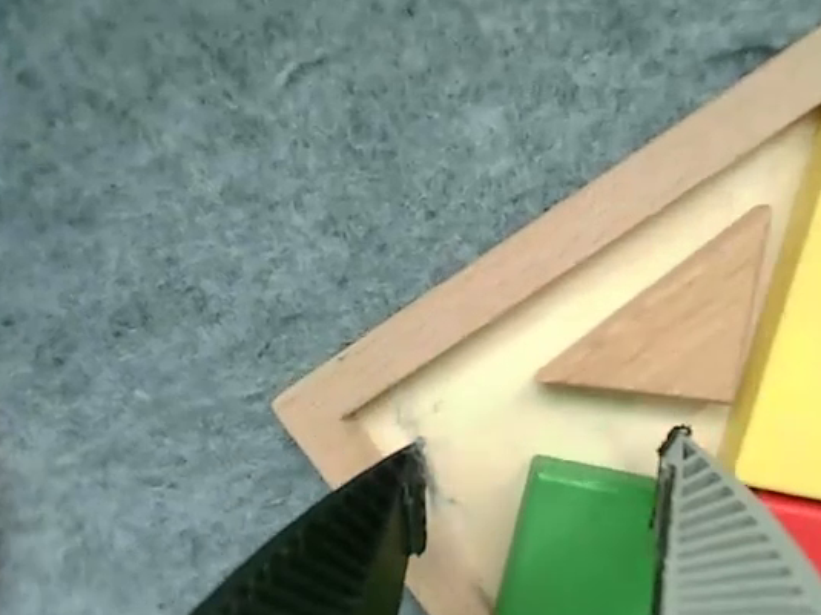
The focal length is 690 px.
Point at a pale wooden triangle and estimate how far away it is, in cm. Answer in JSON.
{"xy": [675, 328], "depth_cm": 12.1}
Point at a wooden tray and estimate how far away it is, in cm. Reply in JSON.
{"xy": [588, 227], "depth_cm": 11.7}
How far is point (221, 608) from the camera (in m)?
0.086
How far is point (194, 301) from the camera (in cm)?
13.2
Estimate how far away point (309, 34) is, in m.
0.120
